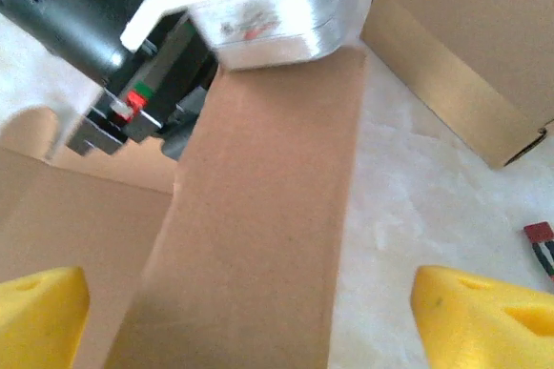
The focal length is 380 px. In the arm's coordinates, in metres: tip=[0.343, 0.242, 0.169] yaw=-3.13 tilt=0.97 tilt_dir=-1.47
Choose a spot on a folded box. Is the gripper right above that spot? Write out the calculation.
Folded box: at (478, 35)
Spot straight below the gripper: (251, 285)
Gap right in the picture ≈ 0.142 m
Gap up in the picture ≈ 0.168 m
Picture right, in the arm's axes = (cos(yaw), sin(yaw)) = (cos(-3.13), sin(-3.13)) = (-1.000, -0.012)
Picture up, in the arm's axes = (-sin(yaw), cos(yaw)) = (0.012, -1.000)
Move = gap right · picture right + gap up · picture up = 0.142 · (-1.000, -0.012) + 0.168 · (0.012, -1.000) = (-0.140, -0.170) m
New position = tip + move = (0.343, 0.242) + (-0.140, -0.170) = (0.203, 0.072) m
Length of the move = √((-0.140)² + (-0.170)²) = 0.220 m
Lined up (within 0.02 m)? 0.220 ≥ 0.02, so no
